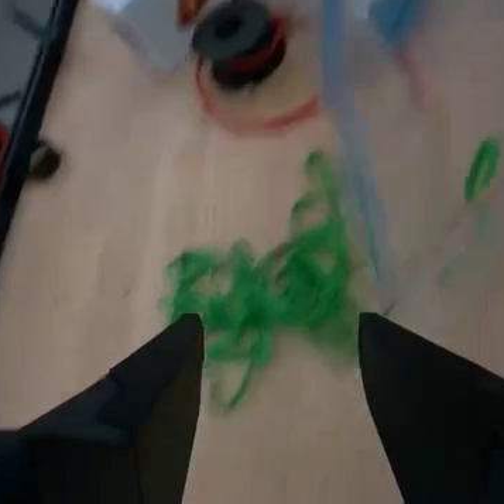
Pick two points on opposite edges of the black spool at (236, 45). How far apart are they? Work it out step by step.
Actual size ≈ 5.4 cm
Endpoints: (210, 62), (275, 21)
Size in pixels = √((275 - 210)² + (62 - 21)²) = 77 px
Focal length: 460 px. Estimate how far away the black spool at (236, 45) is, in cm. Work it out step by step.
Depth = focal length · actual size / size in pixels = 460 · 5.4 / 77 = 32.3 cm
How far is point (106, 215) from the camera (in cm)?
37.7
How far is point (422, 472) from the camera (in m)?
0.077
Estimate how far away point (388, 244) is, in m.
0.259
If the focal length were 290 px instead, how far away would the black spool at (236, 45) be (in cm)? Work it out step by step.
Depth = focal length · actual size / size in pixels = 290 · 5.4 / 77 = 20.3 cm
